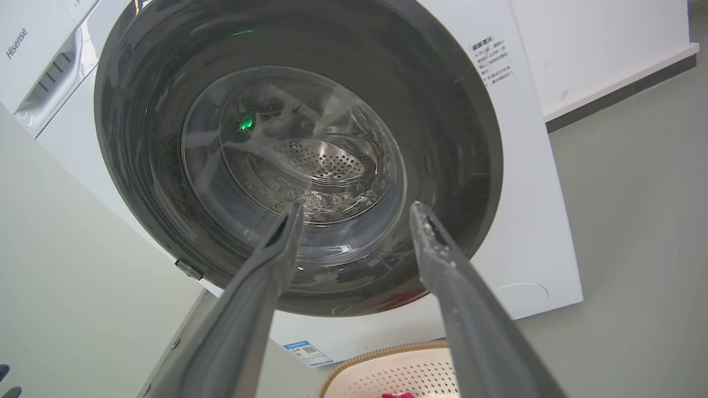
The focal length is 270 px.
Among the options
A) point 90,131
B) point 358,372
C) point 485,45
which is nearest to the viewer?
point 485,45

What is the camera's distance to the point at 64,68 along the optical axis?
1.120 feet

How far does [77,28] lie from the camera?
12.47 inches

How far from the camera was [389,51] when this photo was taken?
237 mm

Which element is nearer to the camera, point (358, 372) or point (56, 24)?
point (56, 24)

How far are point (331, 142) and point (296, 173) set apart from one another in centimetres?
8.1

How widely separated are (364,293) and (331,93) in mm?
293

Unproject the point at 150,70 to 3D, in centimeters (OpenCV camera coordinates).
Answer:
(-21.6, -13.7, 28.8)

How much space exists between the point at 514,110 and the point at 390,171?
0.517 ft

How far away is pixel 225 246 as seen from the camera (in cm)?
43.8

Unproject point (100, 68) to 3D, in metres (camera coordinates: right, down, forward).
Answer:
(-0.277, -0.143, 0.291)

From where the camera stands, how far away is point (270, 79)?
0.312 metres

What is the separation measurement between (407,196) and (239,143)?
0.824 feet

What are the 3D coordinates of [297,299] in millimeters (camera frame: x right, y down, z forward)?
(-90, 172, 460)

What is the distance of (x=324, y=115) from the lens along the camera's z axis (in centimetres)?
35.8

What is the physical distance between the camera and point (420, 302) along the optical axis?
0.494m

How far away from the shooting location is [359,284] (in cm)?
42.1

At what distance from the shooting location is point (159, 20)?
0.836 ft

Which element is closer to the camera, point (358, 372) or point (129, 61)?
point (129, 61)

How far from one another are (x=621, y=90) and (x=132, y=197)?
42.66 inches

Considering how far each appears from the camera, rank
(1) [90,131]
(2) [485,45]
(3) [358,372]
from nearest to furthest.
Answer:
(2) [485,45], (1) [90,131], (3) [358,372]

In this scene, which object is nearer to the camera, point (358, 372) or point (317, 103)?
point (317, 103)

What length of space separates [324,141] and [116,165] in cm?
27.8
